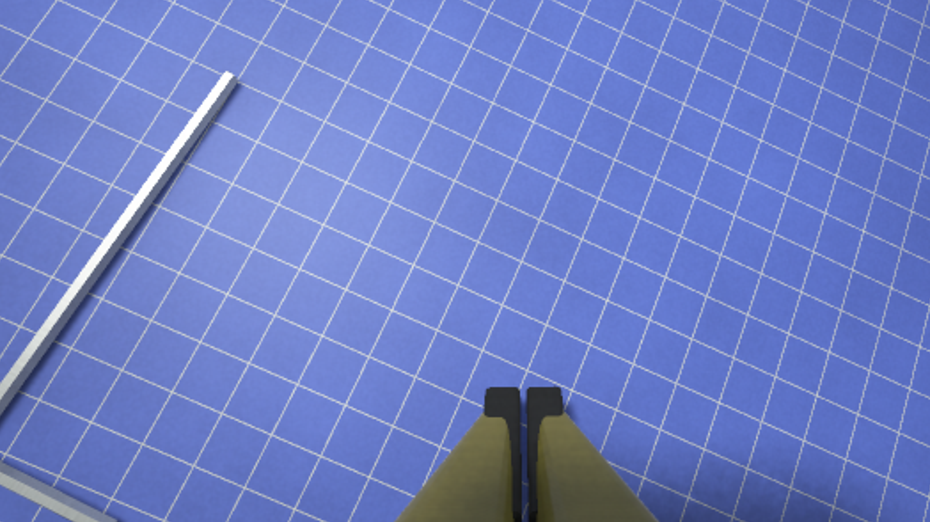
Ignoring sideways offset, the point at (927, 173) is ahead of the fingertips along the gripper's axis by 43 mm.
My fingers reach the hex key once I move 79 mm to the left, 18 mm up and 3 mm forward.
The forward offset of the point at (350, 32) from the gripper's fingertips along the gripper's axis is 42 mm.
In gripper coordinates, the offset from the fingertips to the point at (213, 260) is 57 mm to the left, 25 mm up and 14 mm forward.
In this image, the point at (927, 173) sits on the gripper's right.
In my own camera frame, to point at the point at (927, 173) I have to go up.
